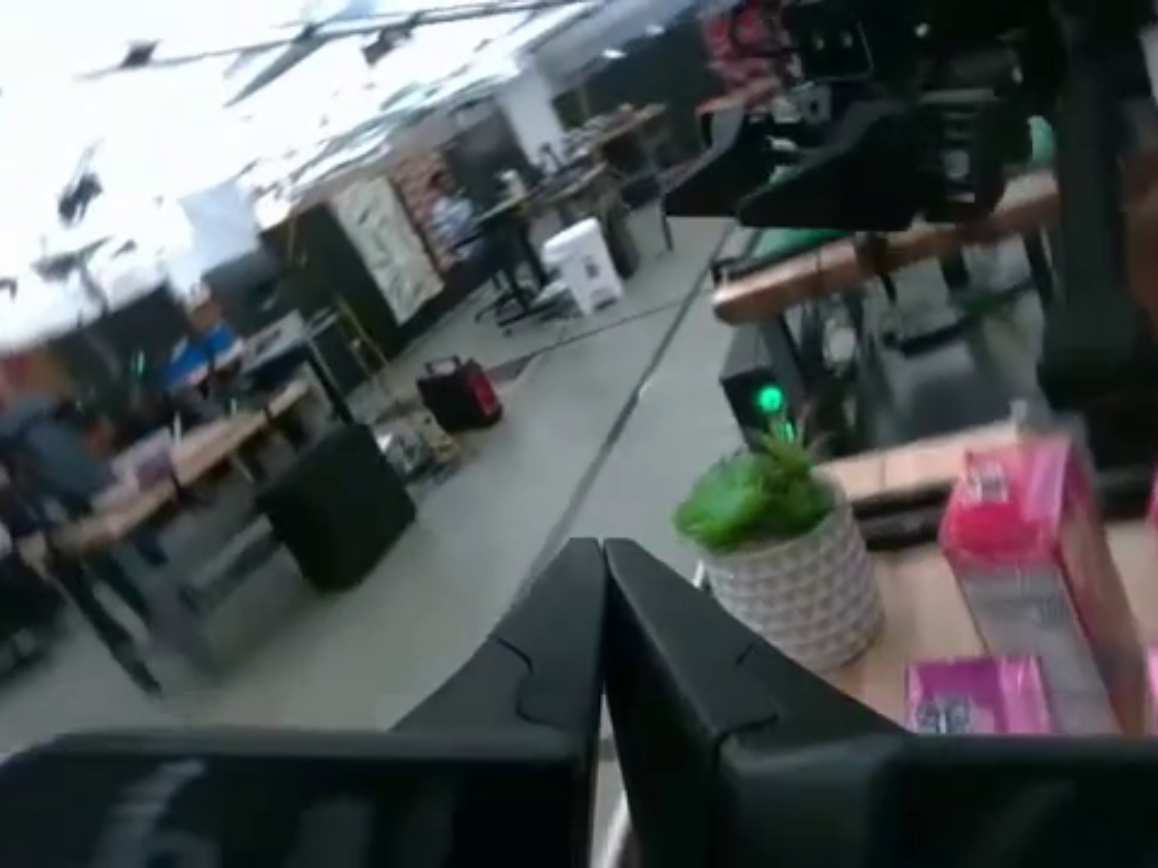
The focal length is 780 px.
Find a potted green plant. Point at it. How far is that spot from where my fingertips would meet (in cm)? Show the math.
Where the fingertips would meet: at (608, 577), depth ≈ 11.0 cm
Potted green plant: at (763, 514), depth ≈ 62.6 cm
Ahead = object depth − fingertip depth = 62.6 − 11.0 = 51.6 cm
Right of the fingertips ≈ 17.2 cm
Down from the fingertips ≈ 4.0 cm
Straight-line distance = √(ahead² + right² + down²) = √(51.6² + 17.2² + 4.0²) = 54.5 cm
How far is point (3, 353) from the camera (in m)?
4.161
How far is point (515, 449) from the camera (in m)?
4.470
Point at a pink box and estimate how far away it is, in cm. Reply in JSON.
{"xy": [1021, 531], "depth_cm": 29.3}
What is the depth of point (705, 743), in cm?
6.1
